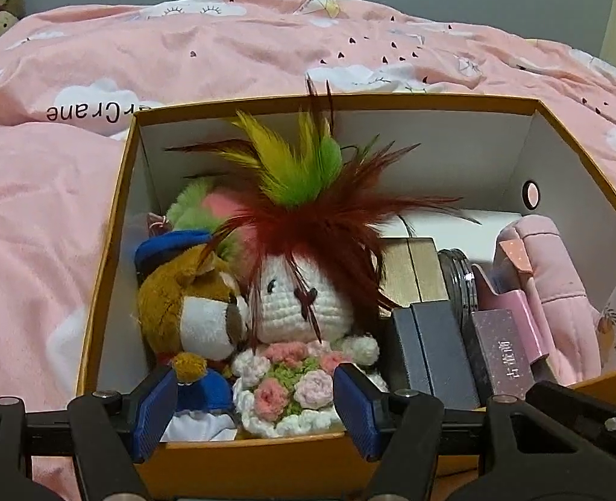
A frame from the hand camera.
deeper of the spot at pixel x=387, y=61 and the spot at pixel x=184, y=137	the spot at pixel x=387, y=61
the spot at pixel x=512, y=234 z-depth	24.0 cm
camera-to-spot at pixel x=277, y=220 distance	25.7 cm
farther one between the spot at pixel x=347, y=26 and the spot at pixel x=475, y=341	the spot at pixel x=347, y=26
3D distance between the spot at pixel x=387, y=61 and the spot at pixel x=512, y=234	52.0 cm
